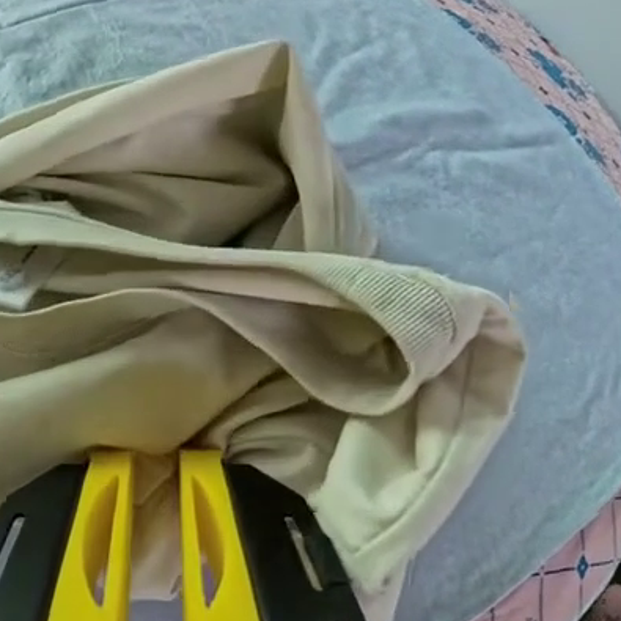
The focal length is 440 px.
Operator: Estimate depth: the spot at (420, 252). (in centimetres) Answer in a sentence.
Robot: The range from the camera to the spot at (420, 252) is 34.9 cm.
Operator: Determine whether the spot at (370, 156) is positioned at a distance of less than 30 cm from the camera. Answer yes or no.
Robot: No.
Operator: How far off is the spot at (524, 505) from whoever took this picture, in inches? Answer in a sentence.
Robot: The spot at (524, 505) lies at roughly 11.2 in from the camera.
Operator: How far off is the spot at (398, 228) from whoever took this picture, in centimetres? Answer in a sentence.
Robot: The camera is separated from the spot at (398, 228) by 35.2 cm.
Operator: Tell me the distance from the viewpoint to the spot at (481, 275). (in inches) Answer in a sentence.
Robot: The depth of the spot at (481, 275) is 14.3 in.
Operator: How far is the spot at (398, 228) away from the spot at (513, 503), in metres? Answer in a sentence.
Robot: The spot at (398, 228) and the spot at (513, 503) sit about 0.211 m from each other.
